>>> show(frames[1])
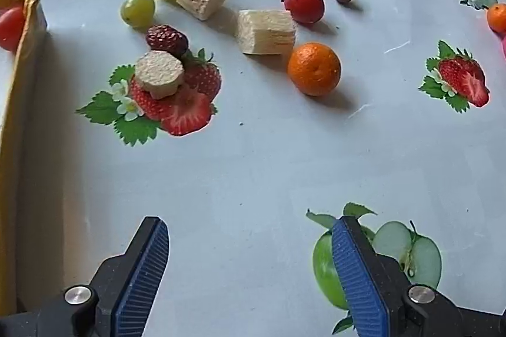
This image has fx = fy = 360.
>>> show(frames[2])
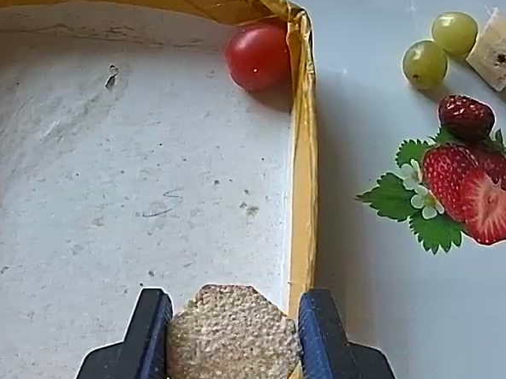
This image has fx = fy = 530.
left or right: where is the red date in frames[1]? left
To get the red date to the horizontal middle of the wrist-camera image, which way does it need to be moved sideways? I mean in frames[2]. left
